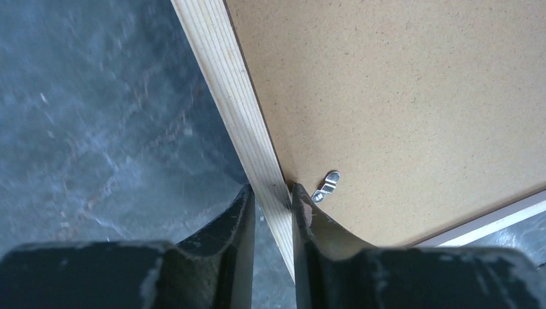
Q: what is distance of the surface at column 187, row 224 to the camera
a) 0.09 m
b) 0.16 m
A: b
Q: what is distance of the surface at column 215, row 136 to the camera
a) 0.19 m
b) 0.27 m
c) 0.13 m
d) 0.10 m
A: c
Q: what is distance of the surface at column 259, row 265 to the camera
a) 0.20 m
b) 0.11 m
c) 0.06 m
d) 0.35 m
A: a
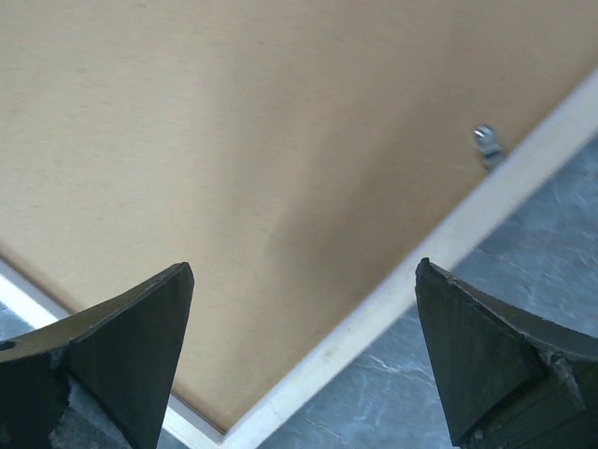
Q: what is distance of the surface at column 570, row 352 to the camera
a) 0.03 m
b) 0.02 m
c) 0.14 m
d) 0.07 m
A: d
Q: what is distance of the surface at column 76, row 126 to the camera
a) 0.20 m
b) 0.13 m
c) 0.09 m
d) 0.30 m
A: a
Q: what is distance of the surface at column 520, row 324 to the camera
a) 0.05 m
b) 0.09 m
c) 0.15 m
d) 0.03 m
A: b
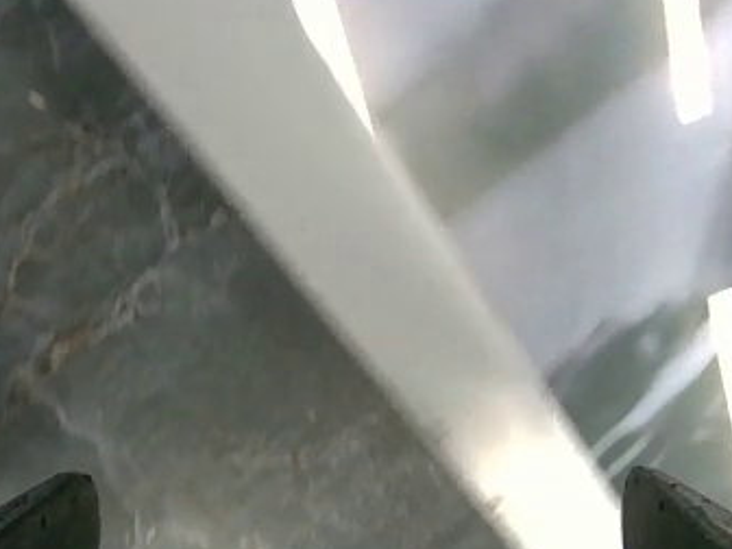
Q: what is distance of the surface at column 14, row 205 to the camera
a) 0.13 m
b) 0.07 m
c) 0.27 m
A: a
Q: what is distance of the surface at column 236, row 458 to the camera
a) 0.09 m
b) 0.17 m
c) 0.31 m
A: b
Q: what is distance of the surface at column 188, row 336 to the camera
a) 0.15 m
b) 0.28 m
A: a
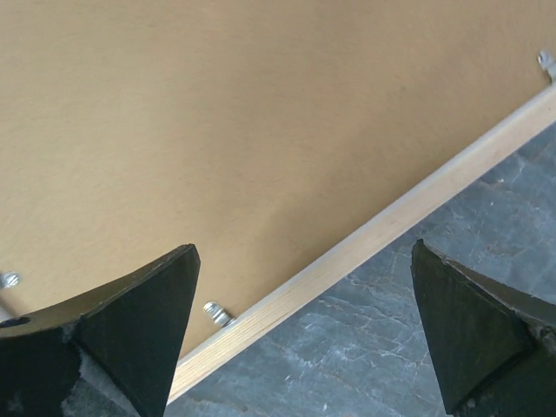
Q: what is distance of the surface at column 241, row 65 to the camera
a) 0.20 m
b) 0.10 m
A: a
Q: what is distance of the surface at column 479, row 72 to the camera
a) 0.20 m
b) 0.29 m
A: a
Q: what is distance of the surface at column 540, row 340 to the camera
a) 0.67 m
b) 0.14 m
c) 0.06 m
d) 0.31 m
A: c
